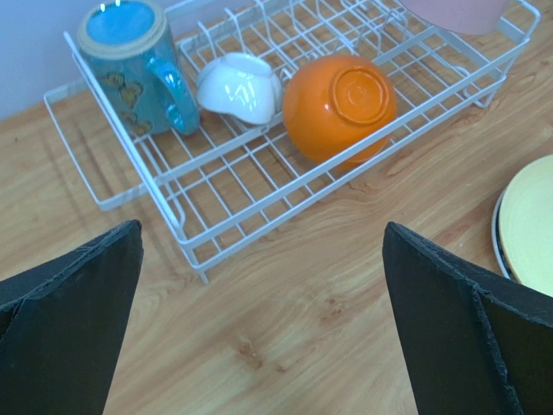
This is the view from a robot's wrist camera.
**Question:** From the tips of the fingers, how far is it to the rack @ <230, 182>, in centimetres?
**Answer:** 33.4 centimetres.

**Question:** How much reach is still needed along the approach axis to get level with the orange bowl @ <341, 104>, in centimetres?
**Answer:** 22.1 centimetres.

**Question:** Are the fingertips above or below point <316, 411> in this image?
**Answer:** Above.

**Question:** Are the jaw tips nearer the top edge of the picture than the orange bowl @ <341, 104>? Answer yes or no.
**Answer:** No.

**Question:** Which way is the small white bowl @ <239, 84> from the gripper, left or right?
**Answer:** Left.

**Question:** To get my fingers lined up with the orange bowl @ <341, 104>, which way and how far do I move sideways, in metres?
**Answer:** Right by 0.068 metres.

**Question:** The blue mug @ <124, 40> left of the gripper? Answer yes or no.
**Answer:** Yes.

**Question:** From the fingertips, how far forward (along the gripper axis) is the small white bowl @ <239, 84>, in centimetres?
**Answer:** 26.0 centimetres.

